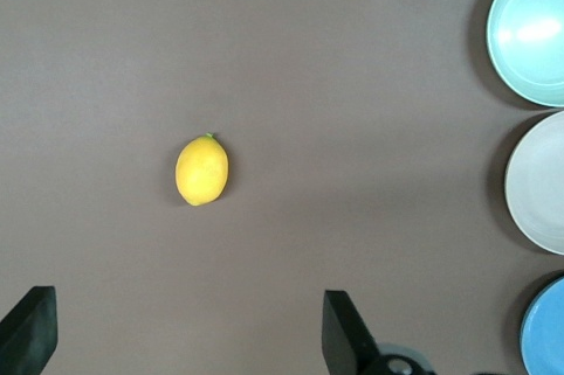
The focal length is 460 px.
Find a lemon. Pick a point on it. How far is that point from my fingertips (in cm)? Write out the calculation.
Where the fingertips would meet: pixel (190, 312), depth ~ 16.4 cm
Lemon: pixel (204, 160), depth ~ 55.6 cm
Forward = object depth - fingertip depth = 55.6 - 16.4 = 39.2 cm
Right of the fingertips ~ -0.8 cm
Down from the fingertips ~ -3.9 cm
Distance = sqrt(forward**2 + right**2 + down**2) = sqrt(39.2**2 + (-0.8)**2 + (-3.9)**2) = 39.4 cm
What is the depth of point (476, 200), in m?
0.615
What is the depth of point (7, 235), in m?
0.617
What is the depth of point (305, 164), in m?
0.614
